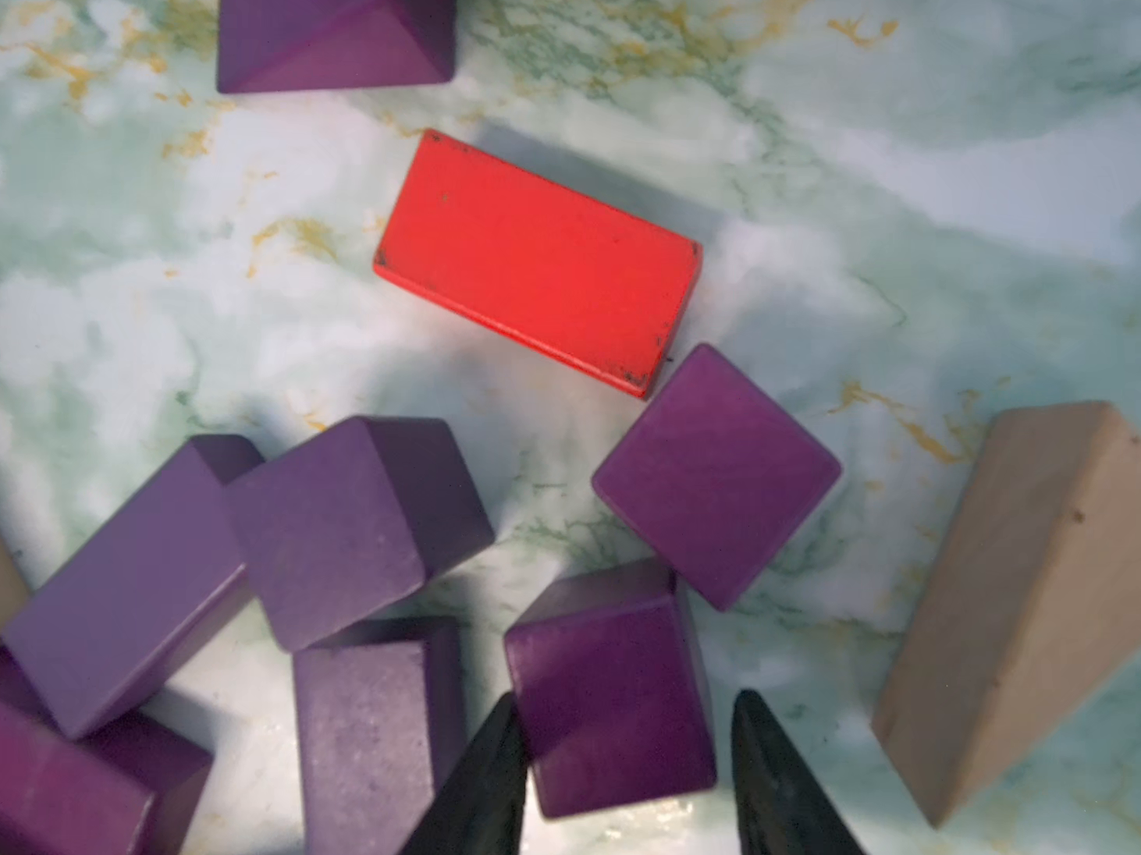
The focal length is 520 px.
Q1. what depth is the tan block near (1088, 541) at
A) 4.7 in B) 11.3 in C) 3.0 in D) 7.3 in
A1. C)

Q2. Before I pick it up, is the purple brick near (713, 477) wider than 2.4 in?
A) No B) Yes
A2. A)

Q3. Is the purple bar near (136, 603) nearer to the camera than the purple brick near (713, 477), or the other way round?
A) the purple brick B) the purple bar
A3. A)

